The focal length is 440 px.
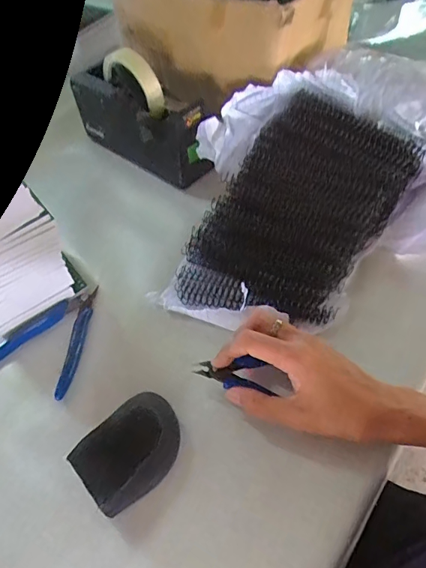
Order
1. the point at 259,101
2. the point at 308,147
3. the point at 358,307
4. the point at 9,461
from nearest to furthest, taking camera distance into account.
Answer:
the point at 9,461 → the point at 358,307 → the point at 308,147 → the point at 259,101

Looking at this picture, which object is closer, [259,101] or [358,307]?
[358,307]

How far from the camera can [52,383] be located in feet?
1.33

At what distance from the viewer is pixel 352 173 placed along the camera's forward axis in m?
0.45

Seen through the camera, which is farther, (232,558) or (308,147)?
(308,147)

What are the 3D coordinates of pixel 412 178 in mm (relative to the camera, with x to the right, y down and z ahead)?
(219, -116, 490)

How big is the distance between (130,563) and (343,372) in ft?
0.68

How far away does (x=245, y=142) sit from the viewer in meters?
0.52

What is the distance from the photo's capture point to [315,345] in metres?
0.34

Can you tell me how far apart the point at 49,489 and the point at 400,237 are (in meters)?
0.40

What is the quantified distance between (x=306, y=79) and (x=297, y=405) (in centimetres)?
36.3

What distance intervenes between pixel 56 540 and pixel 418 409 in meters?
0.28

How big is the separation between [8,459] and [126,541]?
0.386 feet

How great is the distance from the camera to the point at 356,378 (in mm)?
338

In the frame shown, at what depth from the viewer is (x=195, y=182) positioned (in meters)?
0.55

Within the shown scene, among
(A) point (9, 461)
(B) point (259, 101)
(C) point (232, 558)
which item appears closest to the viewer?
(C) point (232, 558)

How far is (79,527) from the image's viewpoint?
33.0 centimetres

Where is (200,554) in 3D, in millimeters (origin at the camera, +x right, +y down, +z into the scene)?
(-9, 196, 321)

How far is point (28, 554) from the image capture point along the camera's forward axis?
12.58 inches

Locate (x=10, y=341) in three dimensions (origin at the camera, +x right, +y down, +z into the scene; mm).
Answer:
(-197, 56, 435)

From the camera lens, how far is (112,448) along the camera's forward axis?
346 millimetres

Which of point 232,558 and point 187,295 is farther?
point 187,295

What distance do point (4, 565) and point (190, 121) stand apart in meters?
0.45
